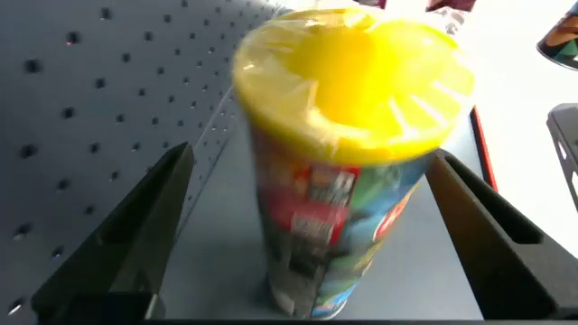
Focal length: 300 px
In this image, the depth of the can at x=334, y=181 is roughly 0.076 meters.
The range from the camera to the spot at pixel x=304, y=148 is 0.069 meters.
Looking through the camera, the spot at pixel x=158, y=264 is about 0.089 meters away.
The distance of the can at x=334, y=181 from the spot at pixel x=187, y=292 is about 0.214 meters.
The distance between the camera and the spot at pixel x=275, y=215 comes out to 0.107 meters.
